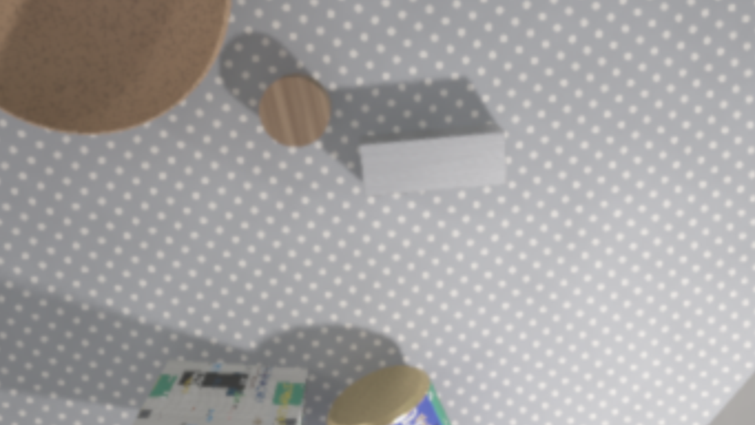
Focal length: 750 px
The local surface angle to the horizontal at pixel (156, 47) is 33°.
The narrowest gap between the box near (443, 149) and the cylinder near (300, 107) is 2.1 centimeters.
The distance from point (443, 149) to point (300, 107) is 8.9 centimeters.
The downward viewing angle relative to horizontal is 75°.
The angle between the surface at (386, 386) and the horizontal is 90°.
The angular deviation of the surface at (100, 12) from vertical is 90°.
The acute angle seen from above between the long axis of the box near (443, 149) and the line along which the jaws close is 4°.
